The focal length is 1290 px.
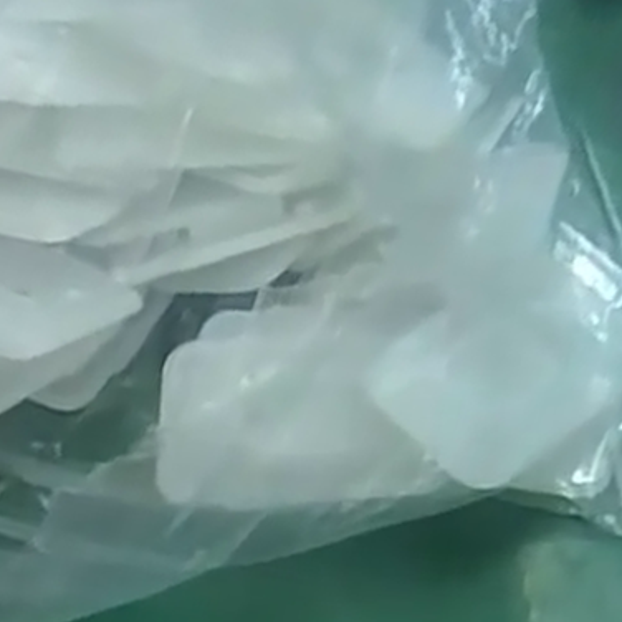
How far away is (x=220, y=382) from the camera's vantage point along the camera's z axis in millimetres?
314

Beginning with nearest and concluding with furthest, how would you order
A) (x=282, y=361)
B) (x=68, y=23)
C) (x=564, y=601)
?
1. (x=564, y=601)
2. (x=282, y=361)
3. (x=68, y=23)

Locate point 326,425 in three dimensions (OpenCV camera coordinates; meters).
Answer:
(0.004, 0.027, 0.298)

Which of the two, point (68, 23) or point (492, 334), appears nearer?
point (492, 334)

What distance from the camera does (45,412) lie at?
1.072 feet

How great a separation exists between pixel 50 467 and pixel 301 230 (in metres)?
0.084

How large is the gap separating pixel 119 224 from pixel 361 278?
64 millimetres

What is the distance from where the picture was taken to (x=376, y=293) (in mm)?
313

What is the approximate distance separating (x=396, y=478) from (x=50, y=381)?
0.095 meters

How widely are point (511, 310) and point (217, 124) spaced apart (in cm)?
9.1

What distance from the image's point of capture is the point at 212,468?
0.984ft

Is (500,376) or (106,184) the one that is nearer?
(500,376)

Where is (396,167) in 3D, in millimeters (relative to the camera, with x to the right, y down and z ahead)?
(21, -35, 315)

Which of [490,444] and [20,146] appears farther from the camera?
[20,146]

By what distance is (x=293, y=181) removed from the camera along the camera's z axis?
0.328 metres

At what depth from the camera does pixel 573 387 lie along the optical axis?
11.62 inches

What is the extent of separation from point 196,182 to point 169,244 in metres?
0.017

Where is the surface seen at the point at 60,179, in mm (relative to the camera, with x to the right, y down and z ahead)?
(-63, -33, 332)

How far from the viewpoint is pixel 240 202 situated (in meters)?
0.329

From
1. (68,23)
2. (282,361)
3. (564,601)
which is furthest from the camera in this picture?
(68,23)

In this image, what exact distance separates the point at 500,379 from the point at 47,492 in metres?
0.109

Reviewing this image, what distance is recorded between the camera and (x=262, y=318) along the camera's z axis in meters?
0.321

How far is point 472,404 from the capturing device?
29.1 cm
